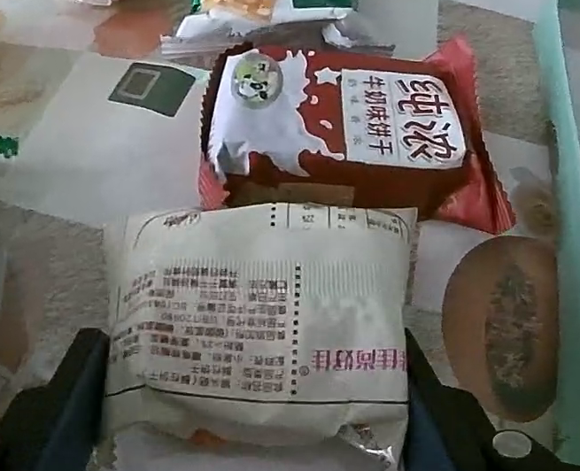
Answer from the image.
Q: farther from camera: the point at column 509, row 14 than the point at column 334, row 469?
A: yes
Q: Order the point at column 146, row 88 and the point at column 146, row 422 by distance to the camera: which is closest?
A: the point at column 146, row 422
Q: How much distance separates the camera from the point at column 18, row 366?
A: 0.122m
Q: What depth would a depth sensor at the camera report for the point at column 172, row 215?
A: 0.117m
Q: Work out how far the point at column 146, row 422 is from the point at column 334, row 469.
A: 0.044m
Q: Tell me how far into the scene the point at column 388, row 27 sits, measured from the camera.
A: 0.189m
